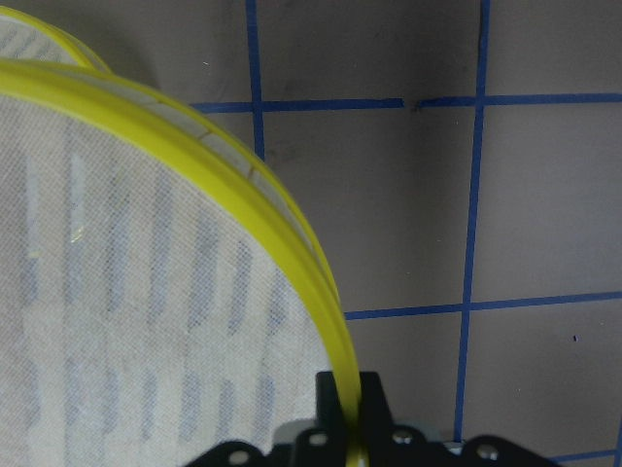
The spot at pixel 552,209 — depth? Answer in cm.
Answer:
52.0 centimetres.
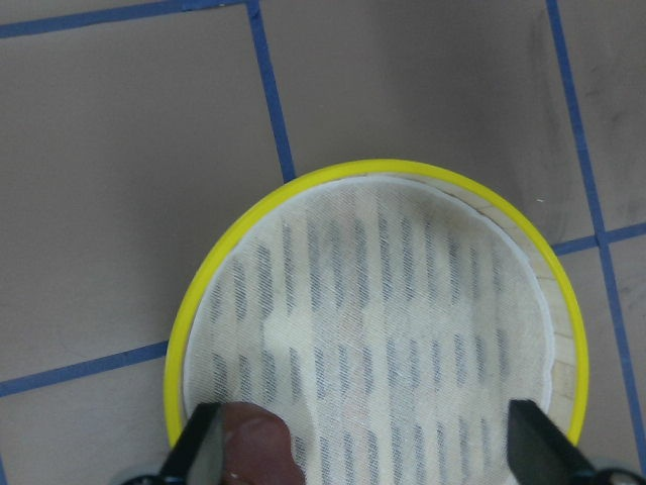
The spot at pixel 260,119 — depth? Answer in cm.
Answer:
34.6 centimetres.
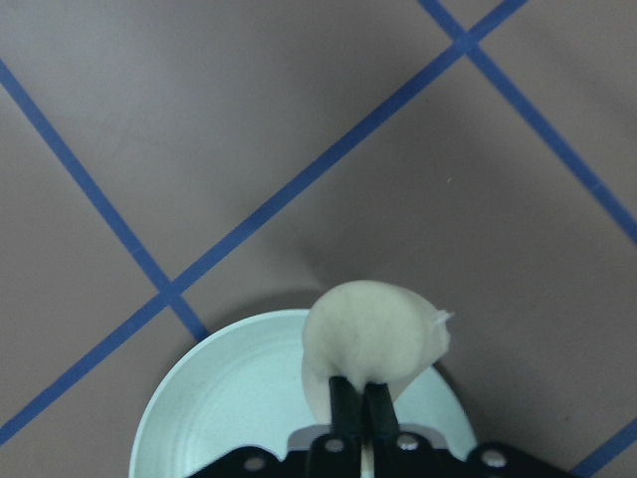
The spot at pixel 587,179 — depth? Answer in cm.
Answer:
27.6 centimetres.
